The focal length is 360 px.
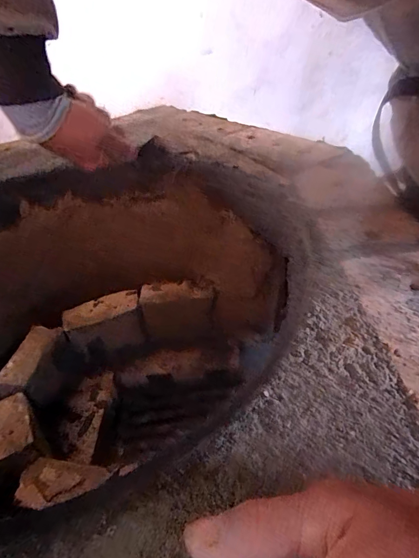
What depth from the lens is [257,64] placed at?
1155 mm

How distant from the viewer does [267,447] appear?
0.666ft

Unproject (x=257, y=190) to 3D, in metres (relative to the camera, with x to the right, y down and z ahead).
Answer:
(0.068, -0.125, 0.501)

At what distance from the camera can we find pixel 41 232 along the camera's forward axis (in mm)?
649

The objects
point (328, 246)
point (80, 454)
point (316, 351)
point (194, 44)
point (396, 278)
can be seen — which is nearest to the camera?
point (316, 351)

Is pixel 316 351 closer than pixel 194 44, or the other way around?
pixel 316 351

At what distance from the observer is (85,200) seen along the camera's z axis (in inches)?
24.44

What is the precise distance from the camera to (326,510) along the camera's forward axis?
5.44 inches

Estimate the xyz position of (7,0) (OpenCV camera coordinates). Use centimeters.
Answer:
(-17.0, -23.4, 30.3)

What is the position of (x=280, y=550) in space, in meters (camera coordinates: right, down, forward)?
(0.027, 0.102, 0.132)

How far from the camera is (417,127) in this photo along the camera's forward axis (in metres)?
0.404

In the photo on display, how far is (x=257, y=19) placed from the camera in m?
1.091

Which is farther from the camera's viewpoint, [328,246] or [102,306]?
[102,306]

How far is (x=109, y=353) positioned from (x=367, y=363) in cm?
52.1

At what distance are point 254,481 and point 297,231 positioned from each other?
28.1 centimetres

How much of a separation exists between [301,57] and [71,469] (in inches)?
54.80

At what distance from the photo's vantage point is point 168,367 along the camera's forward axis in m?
0.656

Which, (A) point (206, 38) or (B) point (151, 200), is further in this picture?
(A) point (206, 38)

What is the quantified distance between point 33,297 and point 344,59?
4.594ft

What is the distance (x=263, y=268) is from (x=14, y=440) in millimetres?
409

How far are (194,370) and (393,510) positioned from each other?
1.760 feet

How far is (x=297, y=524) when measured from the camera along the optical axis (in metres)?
0.135

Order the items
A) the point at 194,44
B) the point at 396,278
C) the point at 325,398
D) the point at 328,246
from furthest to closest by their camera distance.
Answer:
the point at 194,44 > the point at 328,246 > the point at 396,278 > the point at 325,398
